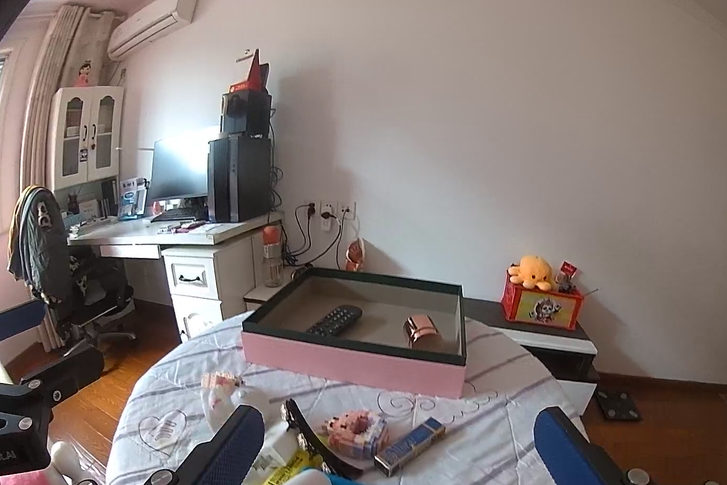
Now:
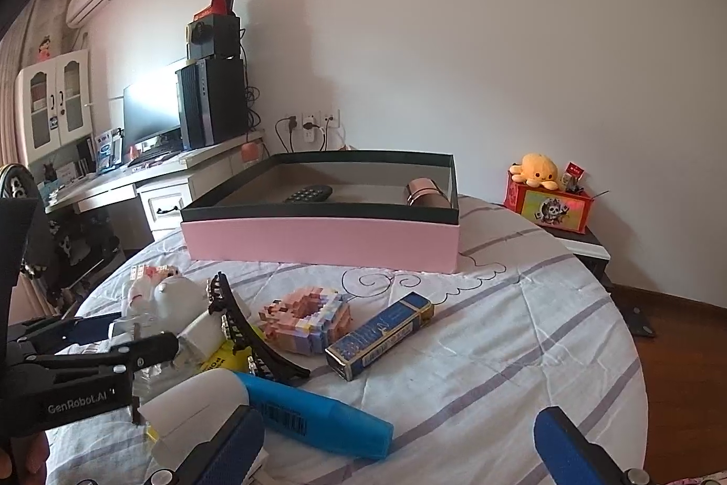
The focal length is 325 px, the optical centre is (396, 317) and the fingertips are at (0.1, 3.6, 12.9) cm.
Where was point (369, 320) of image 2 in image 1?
[403, 437]
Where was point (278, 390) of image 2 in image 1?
[347, 484]
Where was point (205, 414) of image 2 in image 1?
out of view
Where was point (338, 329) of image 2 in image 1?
[382, 443]
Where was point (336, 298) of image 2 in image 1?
[380, 420]
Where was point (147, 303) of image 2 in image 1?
[226, 406]
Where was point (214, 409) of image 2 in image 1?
out of view
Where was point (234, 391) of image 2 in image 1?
out of view
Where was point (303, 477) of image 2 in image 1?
out of view
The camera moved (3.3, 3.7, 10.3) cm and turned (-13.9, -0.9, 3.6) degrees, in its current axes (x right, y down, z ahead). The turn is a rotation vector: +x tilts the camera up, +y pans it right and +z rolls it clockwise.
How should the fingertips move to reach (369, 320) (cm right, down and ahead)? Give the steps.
In image 1: (403, 437)
Lens distortion: small
Corrected for the turn = (403, 437) rotated by (13.9, 0.9, -3.6) degrees = (412, 353)
Shift in x = 412 - 369 = 43 px
Pixels from centre = 412 - 396 = 16 px
Depth = (focal length × move right - pixels from centre × move ahead) / shift = (325 × 3.3 - 16 × 10.3) / 43 = (1072.5 - 164.8) / 43 = 907.7 / 43 = 21.1 cm
Right of the camera = (x - centre x) × depth / focal length = (369 - 396) × 21.1 / 325 = -1.8 cm
Down from the camera = (y - centre y) × depth / focal length = (320 - 317) × 21.1 / 325 = 0.2 cm
Offset = (right, down, depth) - fingertips = (-1.8, 0.2, 21.1) - (0.1, 3.6, 12.9) = (-1.9, -3.4, 8.2) cm
Between the fingers? no
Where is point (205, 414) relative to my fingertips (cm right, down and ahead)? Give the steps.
In image 1: out of view, so can't triangulate
Depth ≈ 11.6 cm
Right of the camera ≈ -8.1 cm
Down from the camera ≈ 4.1 cm
Offset = (right, down, depth) - fingertips = (-8.1, 4.1, 11.6) - (0.1, 3.6, 12.9) = (-8.2, 0.5, -1.3) cm
Between the fingers? no
